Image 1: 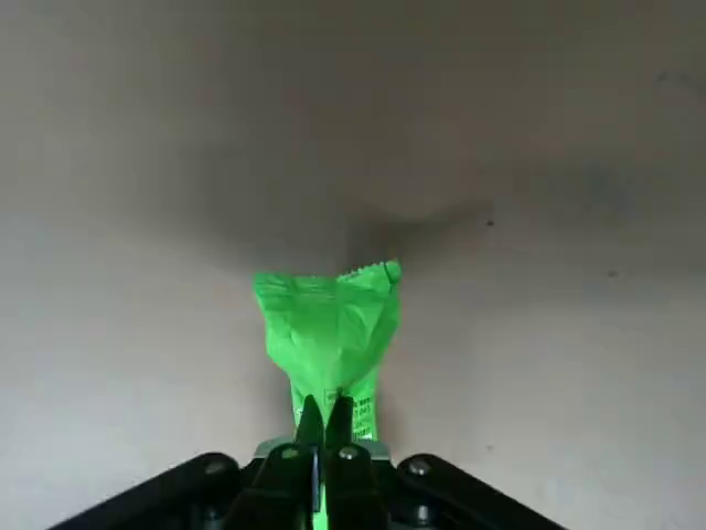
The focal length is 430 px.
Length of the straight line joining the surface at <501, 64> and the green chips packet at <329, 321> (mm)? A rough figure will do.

146 mm.

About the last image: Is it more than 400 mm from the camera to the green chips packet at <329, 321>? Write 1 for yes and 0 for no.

0

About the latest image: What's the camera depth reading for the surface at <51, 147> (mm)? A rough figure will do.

235 mm.

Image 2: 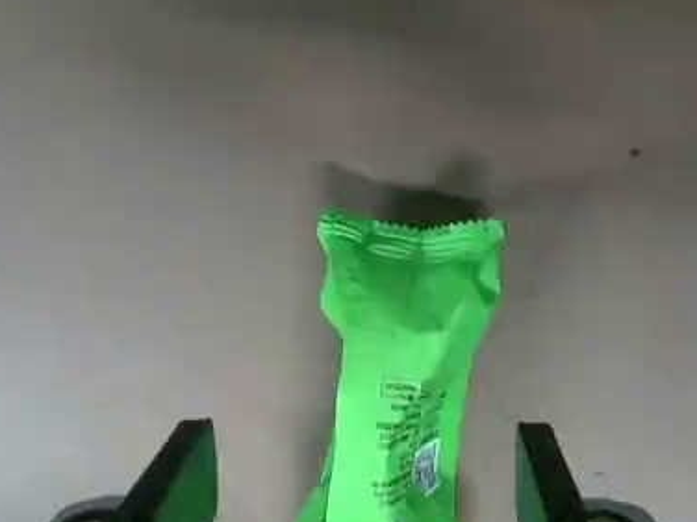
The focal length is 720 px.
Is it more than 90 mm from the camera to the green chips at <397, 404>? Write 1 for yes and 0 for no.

1

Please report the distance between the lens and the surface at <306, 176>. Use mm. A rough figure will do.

238 mm.

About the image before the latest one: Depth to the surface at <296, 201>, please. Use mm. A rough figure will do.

215 mm.

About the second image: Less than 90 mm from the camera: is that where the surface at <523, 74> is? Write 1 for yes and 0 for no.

0

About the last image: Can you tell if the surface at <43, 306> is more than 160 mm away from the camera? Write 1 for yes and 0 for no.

1

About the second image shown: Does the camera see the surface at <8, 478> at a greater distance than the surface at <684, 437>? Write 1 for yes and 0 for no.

1

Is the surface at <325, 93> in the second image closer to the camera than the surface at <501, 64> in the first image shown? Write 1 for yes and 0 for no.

0

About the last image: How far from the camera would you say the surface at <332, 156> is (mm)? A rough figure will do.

235 mm.

